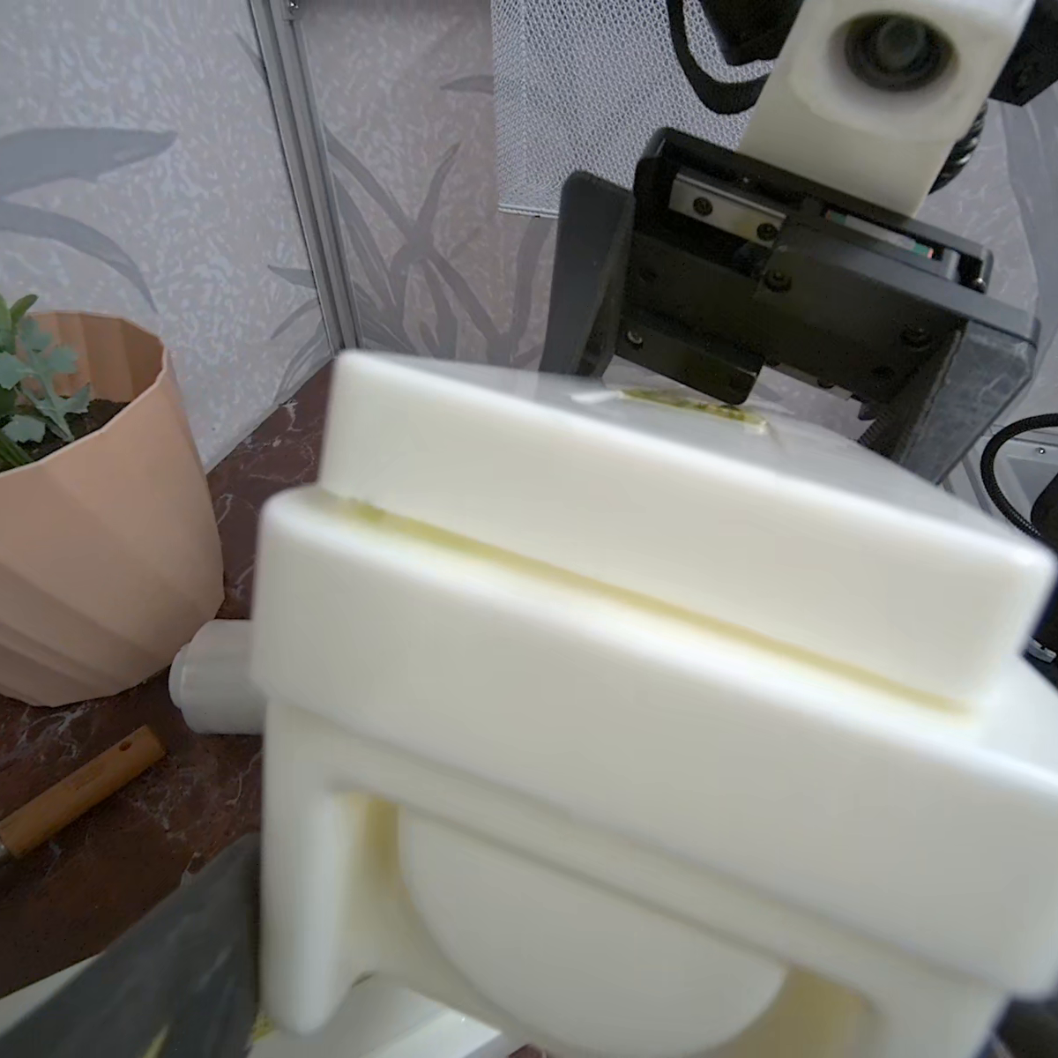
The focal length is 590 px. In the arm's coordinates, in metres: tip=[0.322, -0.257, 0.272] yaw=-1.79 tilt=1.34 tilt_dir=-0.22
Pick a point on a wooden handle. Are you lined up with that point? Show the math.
Wooden handle: at (80, 791)
Where the gripper would land if it went straight down: (575, 861)
Gap right in the image ≈ -0.283 m
Gap up in the image ≈ 0.127 m
Image right, in the arm's axes = (cos(yaw), sin(yaw)) = (cos(-1.79), sin(-1.79)) = (-0.217, -0.976)
Image up, in the arm's axes = (-sin(yaw), cos(yaw)) = (0.976, -0.217)
Move = gap right × image right + gap up × image up = -0.283 × (-0.217, -0.976) + 0.127 × (0.976, -0.217) = (0.185, 0.249) m
Target = tip + move = (0.322, -0.257) + (0.185, 0.249) = (0.507, -0.008) m
Distance to move = √(0.185² + 0.249²) = 0.310 m
Lined up (within 0.02 m)? 0.310 ≥ 0.02, so no
